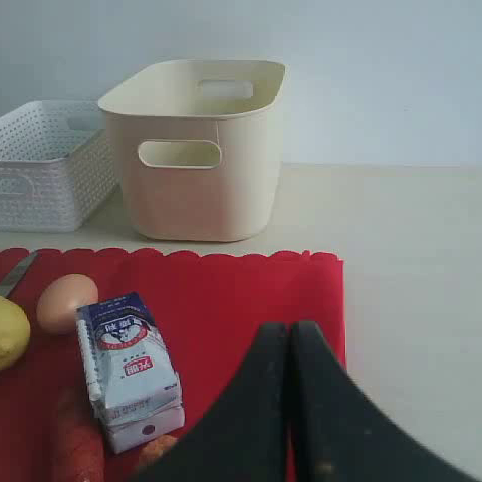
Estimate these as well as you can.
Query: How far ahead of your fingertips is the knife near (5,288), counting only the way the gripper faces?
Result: Around 31.1 cm to go.
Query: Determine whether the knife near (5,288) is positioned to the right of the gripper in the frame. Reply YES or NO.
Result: NO
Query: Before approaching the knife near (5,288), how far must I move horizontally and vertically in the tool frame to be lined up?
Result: The gripper should go 25.2 cm to the left and 14.5 cm down.
